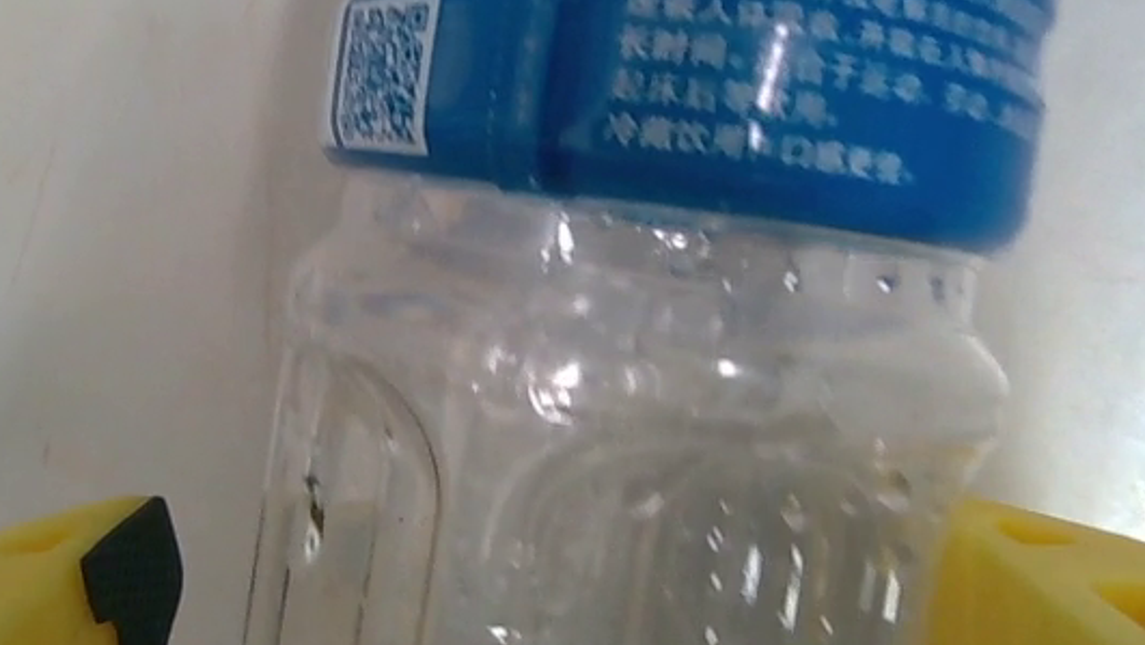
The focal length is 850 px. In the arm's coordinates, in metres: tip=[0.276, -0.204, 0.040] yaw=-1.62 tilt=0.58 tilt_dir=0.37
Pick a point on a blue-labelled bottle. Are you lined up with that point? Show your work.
Blue-labelled bottle: at (688, 249)
Going straight down, the gripper lands at: (532, 536)
Error right in the image ≈ 0.019 m
Error up in the image ≈ 0.031 m
Image right, in the arm's axes = (cos(yaw), sin(yaw)) = (cos(-1.62), sin(-1.62)) = (-0.049, -0.999)
Image up, in the arm's axes = (-sin(yaw), cos(yaw)) = (0.999, -0.049)
Move = error right × image right + error up × image up = 0.019 × (-0.049, -0.999) + 0.031 × (0.999, -0.049) = (0.030, -0.020) m
New position = tip + move = (0.276, -0.204) + (0.030, -0.020) = (0.306, -0.224) m
Length of the move = √(0.030² + (-0.020)²) = 0.036 m
Lined up (within 0.02 m)? 0.036 ≥ 0.02, so no
